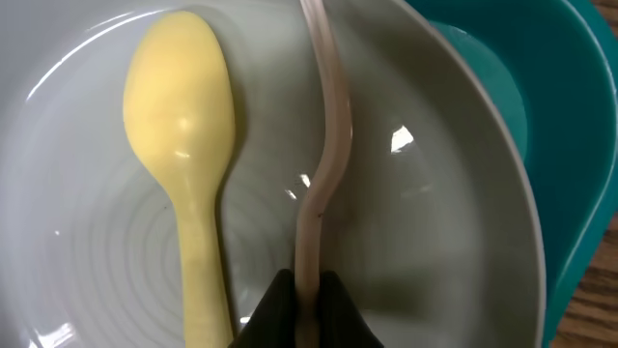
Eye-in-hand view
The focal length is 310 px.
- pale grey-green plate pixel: (435, 222)
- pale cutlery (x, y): (328, 145)
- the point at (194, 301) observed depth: 3.8 inches
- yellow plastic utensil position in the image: (182, 145)
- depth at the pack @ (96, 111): no pack in view
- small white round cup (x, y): small white round cup not visible
